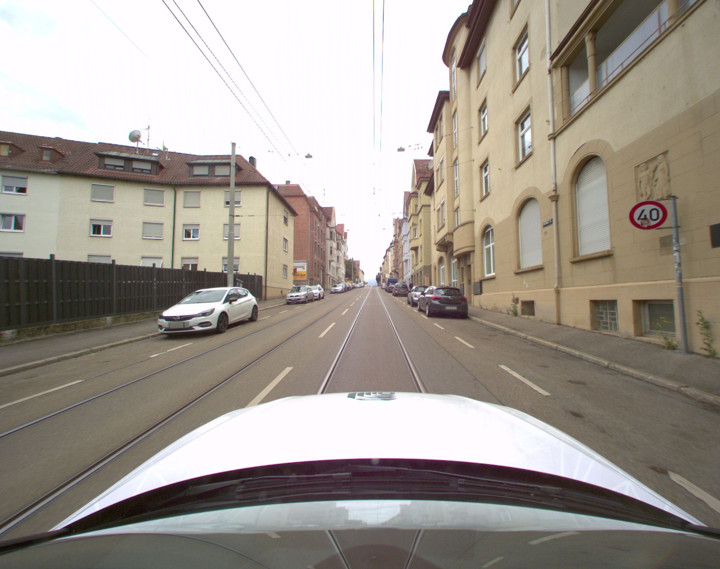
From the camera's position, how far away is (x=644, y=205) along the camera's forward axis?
5628 millimetres

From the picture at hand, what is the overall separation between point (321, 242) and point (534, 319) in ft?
143

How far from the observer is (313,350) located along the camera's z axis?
6775mm

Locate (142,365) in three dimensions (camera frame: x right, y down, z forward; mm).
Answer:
(-4203, 1555, 5786)

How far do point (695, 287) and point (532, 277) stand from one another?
5612 mm

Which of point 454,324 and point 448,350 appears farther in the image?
point 454,324

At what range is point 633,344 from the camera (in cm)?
608

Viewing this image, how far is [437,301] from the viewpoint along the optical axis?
1279 cm

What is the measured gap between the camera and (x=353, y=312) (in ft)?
50.5

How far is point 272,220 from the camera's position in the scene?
26.3 metres

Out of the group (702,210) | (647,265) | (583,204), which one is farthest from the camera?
(583,204)

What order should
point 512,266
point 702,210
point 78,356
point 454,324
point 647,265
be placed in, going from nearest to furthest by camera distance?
point 702,210 < point 647,265 < point 78,356 < point 454,324 < point 512,266

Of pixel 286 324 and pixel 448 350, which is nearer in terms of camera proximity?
pixel 448 350

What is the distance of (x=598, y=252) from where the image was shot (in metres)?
7.44

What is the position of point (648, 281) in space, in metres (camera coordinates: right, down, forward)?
(6.22, -0.06, 6.10)

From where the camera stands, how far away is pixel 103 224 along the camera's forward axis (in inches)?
935

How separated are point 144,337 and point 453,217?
17.6 m

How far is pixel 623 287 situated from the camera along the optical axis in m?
6.73

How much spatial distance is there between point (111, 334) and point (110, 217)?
20.4 m

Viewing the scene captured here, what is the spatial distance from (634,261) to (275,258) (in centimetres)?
2496

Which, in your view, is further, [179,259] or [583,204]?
[179,259]

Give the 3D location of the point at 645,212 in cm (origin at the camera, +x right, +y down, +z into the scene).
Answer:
(569, -141, 563)

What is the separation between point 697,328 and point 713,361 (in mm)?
639
